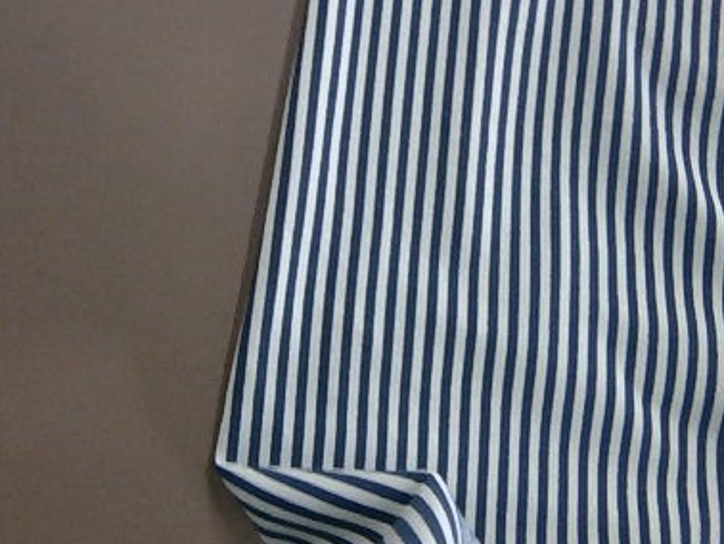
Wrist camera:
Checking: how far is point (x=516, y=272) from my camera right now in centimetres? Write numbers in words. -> Twenty-seven centimetres
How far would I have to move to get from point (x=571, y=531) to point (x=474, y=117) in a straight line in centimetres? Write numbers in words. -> Thirteen centimetres
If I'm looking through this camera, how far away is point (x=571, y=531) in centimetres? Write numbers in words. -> Twenty-seven centimetres
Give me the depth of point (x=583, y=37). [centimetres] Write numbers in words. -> Twenty-eight centimetres
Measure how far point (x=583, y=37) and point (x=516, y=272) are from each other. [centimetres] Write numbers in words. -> Eight centimetres
